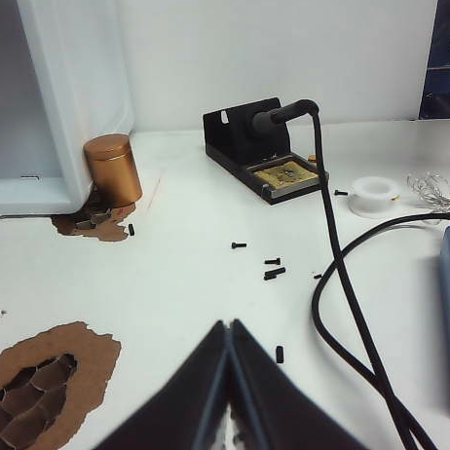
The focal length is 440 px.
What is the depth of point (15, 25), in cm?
39.1
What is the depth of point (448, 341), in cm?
29.8
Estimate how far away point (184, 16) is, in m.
0.608
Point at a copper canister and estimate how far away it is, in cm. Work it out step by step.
Position in the image: (109, 152)
Edges: (104, 136), (121, 206)
Span in the image = √((121 - 104)² + (206 - 136)²) = 72 px
Physical span ≈ 7.7 cm
Distance from the camera = focal length · physical span / span in the image = 440 · 7.7 / 72 = 47.1 cm
